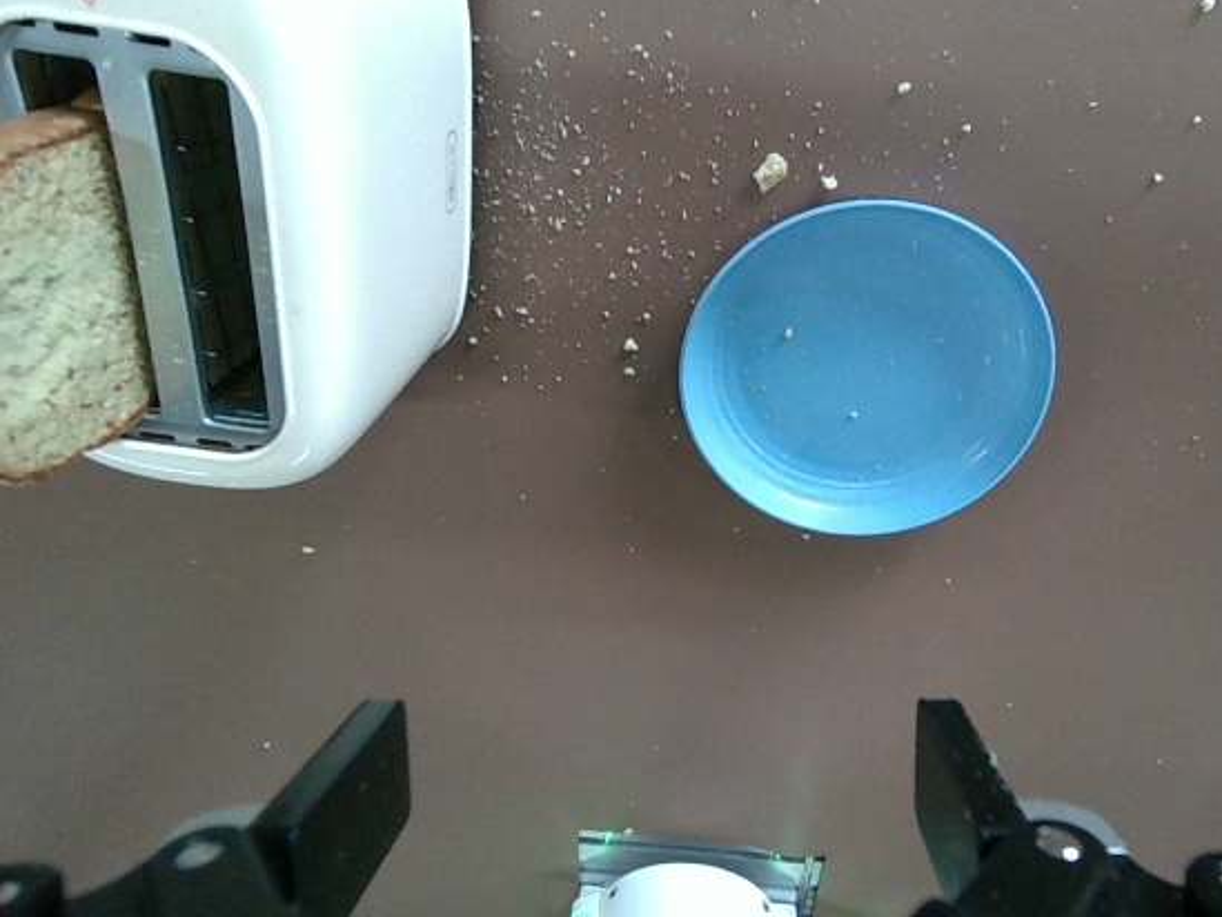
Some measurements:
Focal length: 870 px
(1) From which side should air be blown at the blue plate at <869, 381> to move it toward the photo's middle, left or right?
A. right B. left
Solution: A
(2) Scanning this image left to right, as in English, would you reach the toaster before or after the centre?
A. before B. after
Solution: A
